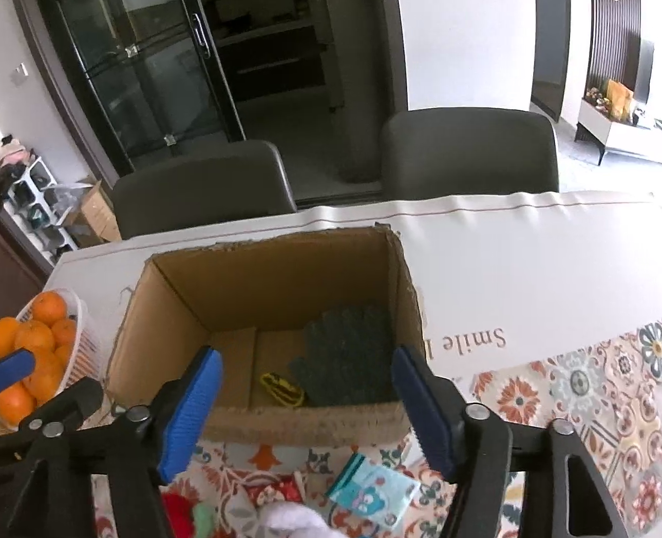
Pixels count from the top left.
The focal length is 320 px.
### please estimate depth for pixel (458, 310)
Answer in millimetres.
366 mm

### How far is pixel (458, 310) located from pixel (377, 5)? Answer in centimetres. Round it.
119 cm

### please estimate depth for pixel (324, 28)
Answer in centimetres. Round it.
109 cm

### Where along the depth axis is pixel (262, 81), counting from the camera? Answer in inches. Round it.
103 in

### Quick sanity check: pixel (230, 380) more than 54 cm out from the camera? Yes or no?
no

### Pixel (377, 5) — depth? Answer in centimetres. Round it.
90 cm

